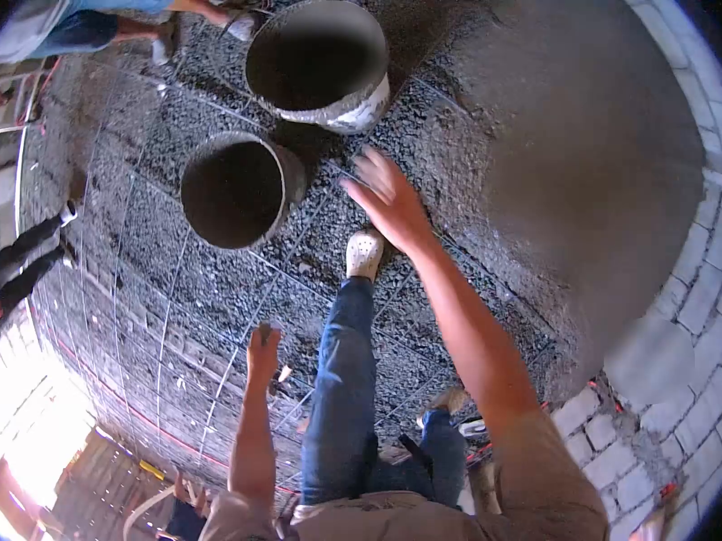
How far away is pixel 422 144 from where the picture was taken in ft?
2.661

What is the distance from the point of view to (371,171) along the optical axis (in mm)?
382

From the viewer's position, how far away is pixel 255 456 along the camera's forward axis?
365 mm

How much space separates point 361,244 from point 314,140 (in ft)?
1.238

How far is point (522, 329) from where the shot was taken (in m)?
1.062

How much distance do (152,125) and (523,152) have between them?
1.392m

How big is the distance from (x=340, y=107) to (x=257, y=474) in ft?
2.217

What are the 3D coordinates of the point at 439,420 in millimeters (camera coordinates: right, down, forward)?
(333, 621, 1001)

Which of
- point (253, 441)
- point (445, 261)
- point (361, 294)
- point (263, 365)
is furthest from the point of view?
point (361, 294)

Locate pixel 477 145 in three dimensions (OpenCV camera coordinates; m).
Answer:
(0.361, -0.385, 0.742)

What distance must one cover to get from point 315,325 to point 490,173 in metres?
0.855

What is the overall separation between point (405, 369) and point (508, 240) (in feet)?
2.297

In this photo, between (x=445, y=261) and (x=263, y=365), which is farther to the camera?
(x=263, y=365)

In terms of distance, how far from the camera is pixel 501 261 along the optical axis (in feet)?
2.879

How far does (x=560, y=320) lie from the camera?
0.964 meters

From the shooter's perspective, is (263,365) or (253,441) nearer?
(253,441)

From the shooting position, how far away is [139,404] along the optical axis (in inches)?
60.07

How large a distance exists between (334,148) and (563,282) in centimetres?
96.7

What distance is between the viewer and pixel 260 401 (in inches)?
17.98

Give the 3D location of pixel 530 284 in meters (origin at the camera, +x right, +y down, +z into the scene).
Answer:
(0.635, 0.050, 0.901)

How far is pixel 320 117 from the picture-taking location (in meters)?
0.489

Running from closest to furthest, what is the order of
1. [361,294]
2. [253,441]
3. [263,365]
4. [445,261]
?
[445,261] → [253,441] → [263,365] → [361,294]
